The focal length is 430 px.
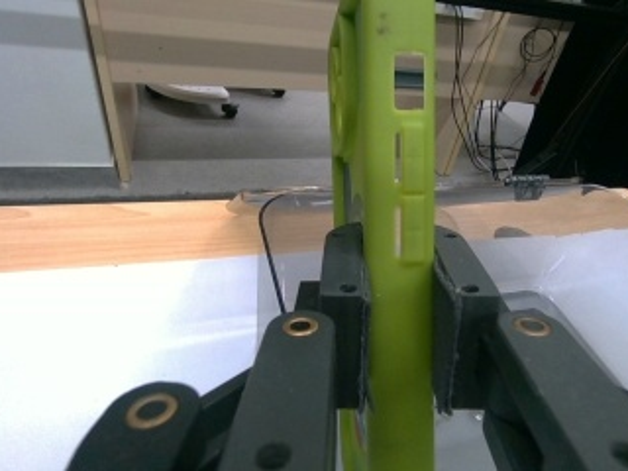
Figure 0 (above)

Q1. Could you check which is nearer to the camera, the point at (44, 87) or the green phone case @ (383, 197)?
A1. Going with the green phone case @ (383, 197).

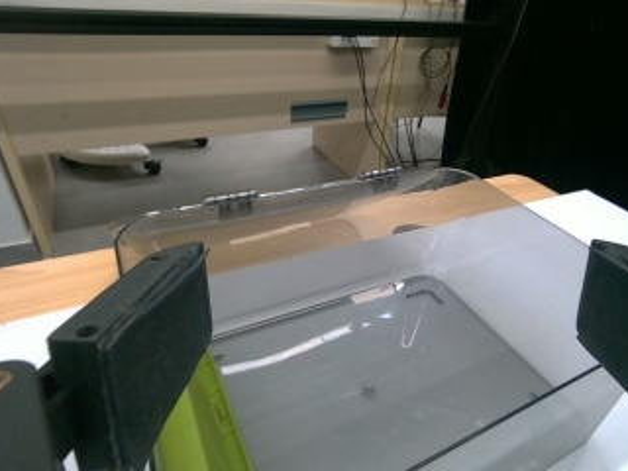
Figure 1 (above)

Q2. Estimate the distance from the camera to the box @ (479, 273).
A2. 12.1 inches from the camera.

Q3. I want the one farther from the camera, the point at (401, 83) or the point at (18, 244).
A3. The point at (401, 83) is more distant.

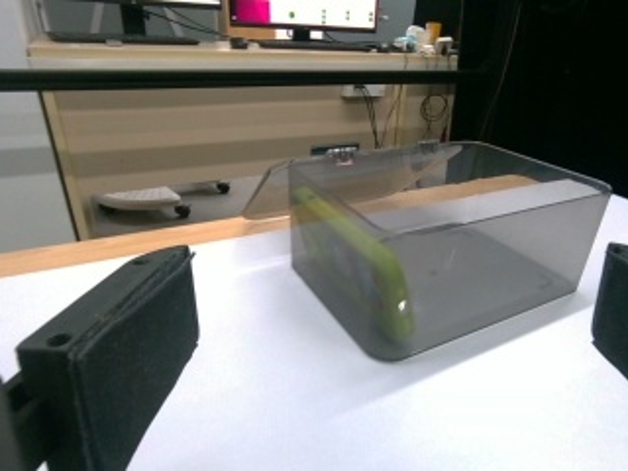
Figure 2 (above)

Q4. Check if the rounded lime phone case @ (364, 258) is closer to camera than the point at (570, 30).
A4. yes

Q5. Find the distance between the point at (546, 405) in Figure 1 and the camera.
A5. The point at (546, 405) in Figure 1 sits about 5.9 inches away.

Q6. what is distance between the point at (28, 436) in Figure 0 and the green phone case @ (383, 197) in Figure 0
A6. Roughly 8.4 inches in a straight line.

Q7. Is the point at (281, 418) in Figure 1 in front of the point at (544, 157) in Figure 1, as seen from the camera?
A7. yes

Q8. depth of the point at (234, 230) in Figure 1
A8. It's roughly 10.0 inches from the lens.

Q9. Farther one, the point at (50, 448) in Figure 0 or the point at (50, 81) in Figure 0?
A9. the point at (50, 81) in Figure 0

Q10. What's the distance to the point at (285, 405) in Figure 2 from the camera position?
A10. Roughly 10.1 inches from the viewpoint.

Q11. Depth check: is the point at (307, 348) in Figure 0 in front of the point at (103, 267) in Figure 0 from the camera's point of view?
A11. yes

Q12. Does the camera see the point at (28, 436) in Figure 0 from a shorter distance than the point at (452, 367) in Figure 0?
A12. no

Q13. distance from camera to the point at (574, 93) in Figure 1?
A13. Depth: 51.6 inches.

